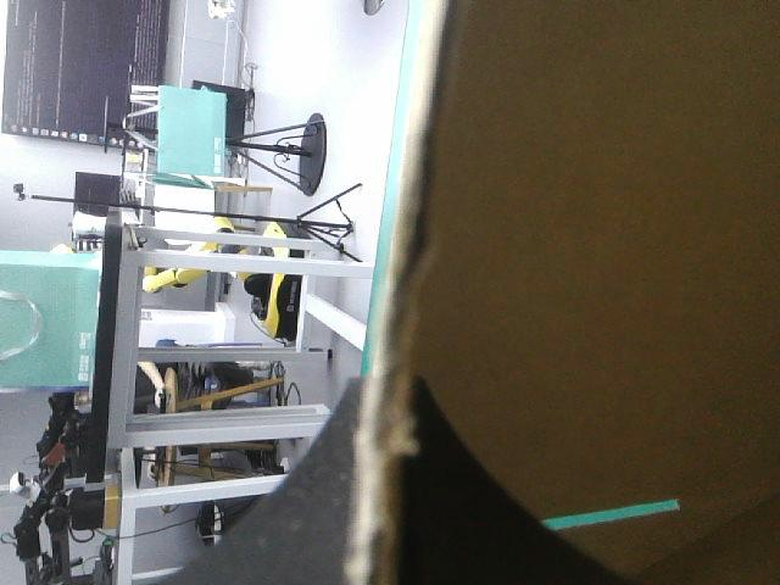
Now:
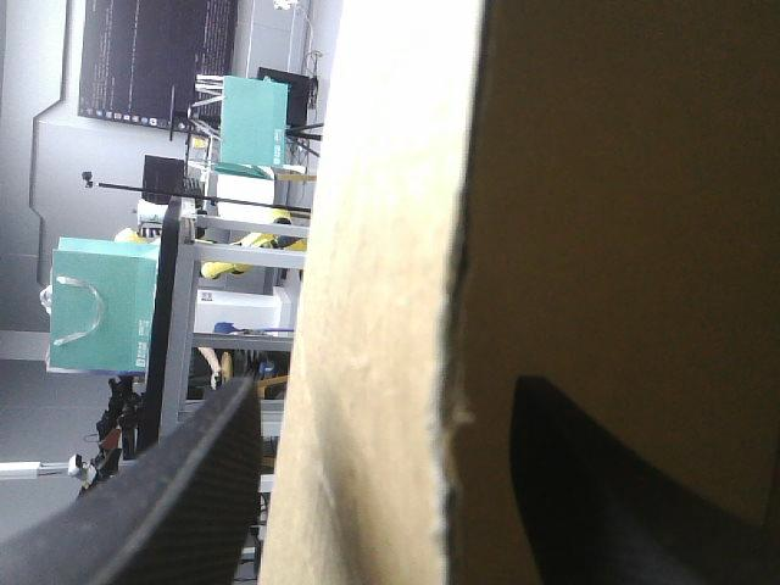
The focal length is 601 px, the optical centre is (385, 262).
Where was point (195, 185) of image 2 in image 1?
[132, 199]
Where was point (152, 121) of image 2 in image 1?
[82, 137]
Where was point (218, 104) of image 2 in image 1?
[154, 114]
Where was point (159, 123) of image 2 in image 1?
[89, 139]
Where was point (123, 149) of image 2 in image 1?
[52, 166]
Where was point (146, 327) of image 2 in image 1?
[89, 339]
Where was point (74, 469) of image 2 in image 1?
[17, 488]
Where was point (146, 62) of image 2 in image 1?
[74, 77]
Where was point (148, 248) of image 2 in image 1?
[88, 258]
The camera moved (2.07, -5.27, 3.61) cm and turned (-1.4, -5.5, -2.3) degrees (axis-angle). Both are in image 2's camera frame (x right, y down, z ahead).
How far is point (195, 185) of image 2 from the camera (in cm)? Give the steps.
Same point in image 1: (132, 199)
Lens distortion: small
Corrected for the turn = (132, 199) rotated by (1.4, 5.5, 2.3) degrees = (200, 178)
Parallax in y = 178 - 185 = -7 px, too small to triangulate
Estimated depth ≈ 361.6 cm
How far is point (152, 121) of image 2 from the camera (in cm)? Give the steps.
Same point in image 1: (82, 137)
Lens distortion: small
Corrected for the turn = (82, 137) rotated by (1.4, 5.5, 2.3) degrees = (155, 117)
Parallax in y = 117 - 121 = -4 px, too small to triangulate
Estimated depth ≈ 534.2 cm
